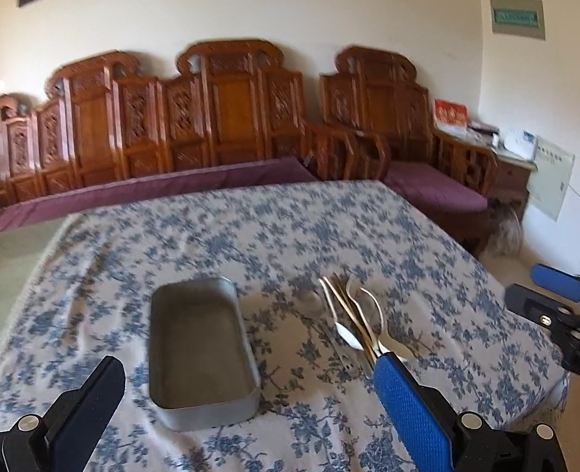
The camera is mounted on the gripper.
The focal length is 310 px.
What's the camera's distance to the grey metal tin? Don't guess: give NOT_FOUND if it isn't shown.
37.8 centimetres.

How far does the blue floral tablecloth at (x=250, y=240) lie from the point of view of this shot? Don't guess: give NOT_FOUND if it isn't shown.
63.2 centimetres.

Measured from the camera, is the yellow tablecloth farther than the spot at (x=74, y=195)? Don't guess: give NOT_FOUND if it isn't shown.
NOT_FOUND

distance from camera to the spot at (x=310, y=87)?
150.3 centimetres.

